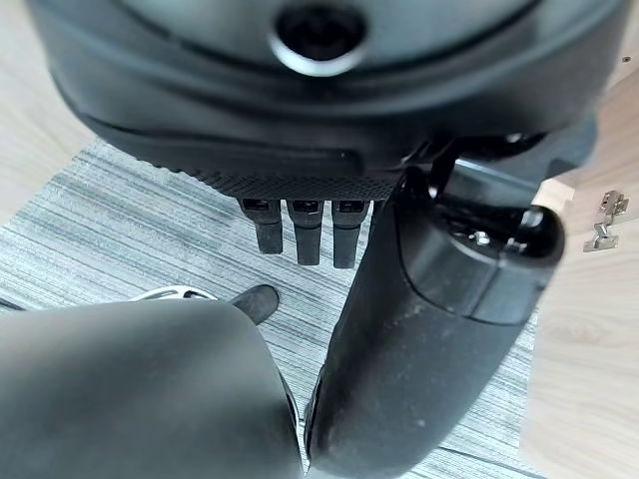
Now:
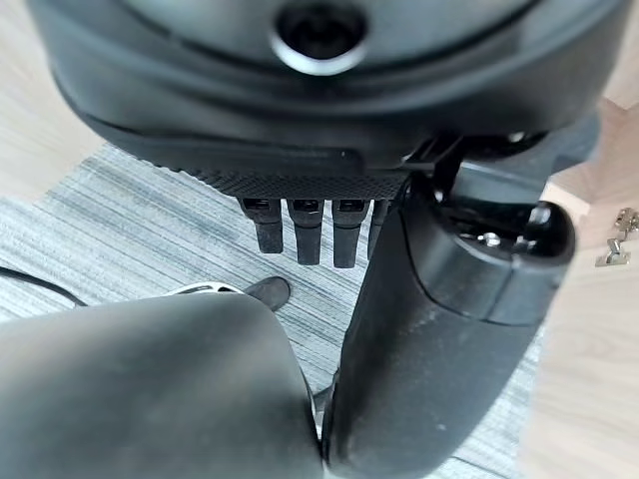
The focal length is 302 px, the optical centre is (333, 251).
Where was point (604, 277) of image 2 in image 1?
[593, 262]
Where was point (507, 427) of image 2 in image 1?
[508, 418]
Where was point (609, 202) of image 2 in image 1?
[593, 185]
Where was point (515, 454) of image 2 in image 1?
[518, 444]
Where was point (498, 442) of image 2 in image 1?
[500, 433]
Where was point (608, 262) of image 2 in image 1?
[596, 247]
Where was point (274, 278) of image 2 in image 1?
[261, 286]
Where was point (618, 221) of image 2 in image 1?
[604, 204]
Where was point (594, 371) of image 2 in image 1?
[590, 357]
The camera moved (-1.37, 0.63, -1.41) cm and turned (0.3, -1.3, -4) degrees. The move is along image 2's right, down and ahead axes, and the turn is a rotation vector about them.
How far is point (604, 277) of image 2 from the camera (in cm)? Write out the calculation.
Same point in image 1: (593, 262)
Lens distortion: small
With the camera's turn undone = (593, 262) rotated by (-0.3, 1.3, 4) degrees = (604, 283)
Shift in y = 283 − 277 = 6 px, too small to triangulate
Depth ≈ 48.3 cm
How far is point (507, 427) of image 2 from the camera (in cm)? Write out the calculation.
Same point in image 1: (508, 418)
Lens distortion: small
With the camera's turn undone = (508, 418) rotated by (-0.3, 1.3, 4) degrees = (505, 435)
Shift in y = 435 − 427 = 8 px, too small to triangulate
Depth ≈ 55.5 cm
